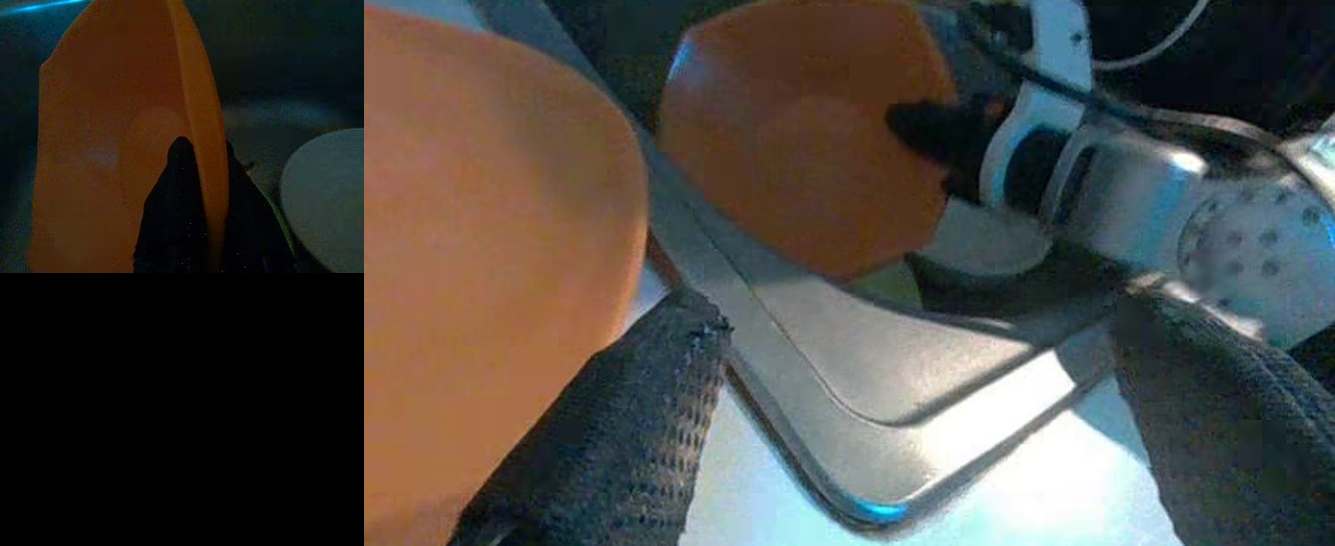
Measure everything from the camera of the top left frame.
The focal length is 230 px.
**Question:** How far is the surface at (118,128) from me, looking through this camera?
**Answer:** around 0.168 m

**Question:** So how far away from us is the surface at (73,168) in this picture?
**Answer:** around 0.192 m

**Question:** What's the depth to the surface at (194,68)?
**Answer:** around 0.068 m

